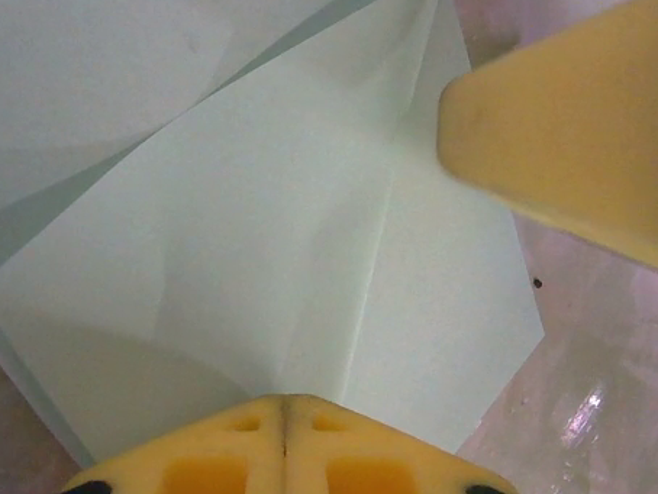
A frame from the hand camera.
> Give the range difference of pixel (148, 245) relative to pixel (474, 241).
About -2.0 inches
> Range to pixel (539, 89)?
About 3.1 inches
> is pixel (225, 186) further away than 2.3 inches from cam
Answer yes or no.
Yes
